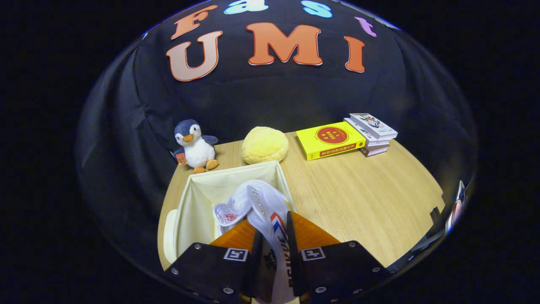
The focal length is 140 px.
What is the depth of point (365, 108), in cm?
69.4
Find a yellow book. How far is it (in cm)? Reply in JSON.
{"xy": [329, 140], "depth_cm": 51.3}
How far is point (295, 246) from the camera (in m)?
0.076
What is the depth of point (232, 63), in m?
0.462
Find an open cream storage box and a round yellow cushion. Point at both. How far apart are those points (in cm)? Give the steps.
Open cream storage box: at (192, 199), depth ~ 24.3 cm
Round yellow cushion: at (264, 144), depth ~ 42.5 cm
Gap in the image plane ~ 20.5 cm
Depth gap = 42.5 - 24.3 = 18.2 cm
Straight-line distance = sqrt(gap in the image plane**2 + depth gap**2) = sqrt(20.5**2 + 18.2**2) = 27.4 cm
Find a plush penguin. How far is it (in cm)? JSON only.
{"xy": [195, 145], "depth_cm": 43.2}
